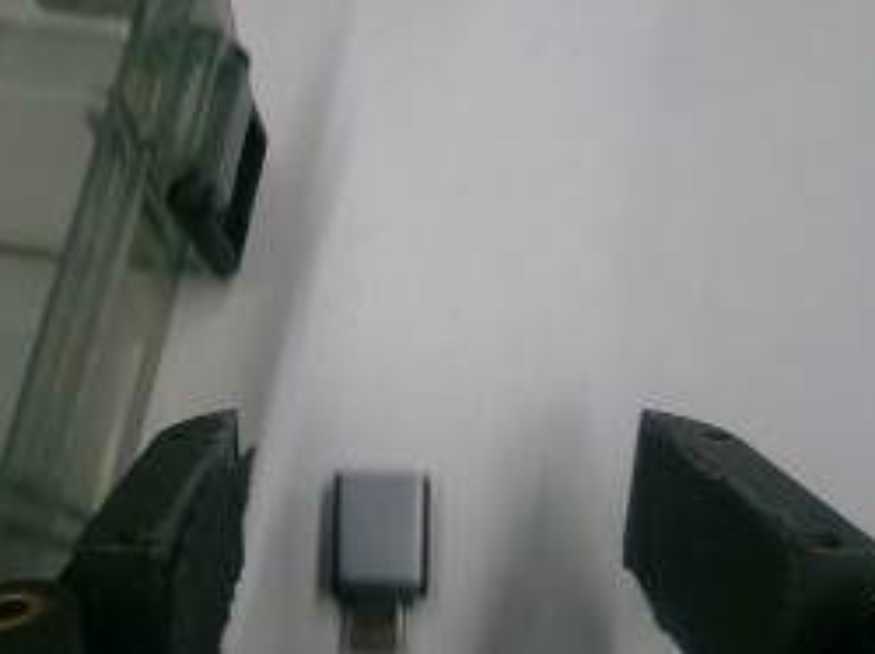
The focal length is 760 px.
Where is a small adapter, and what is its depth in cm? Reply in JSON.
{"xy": [379, 561], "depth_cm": 11.2}
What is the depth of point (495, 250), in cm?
13.4
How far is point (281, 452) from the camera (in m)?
0.124
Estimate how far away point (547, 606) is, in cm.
11.7
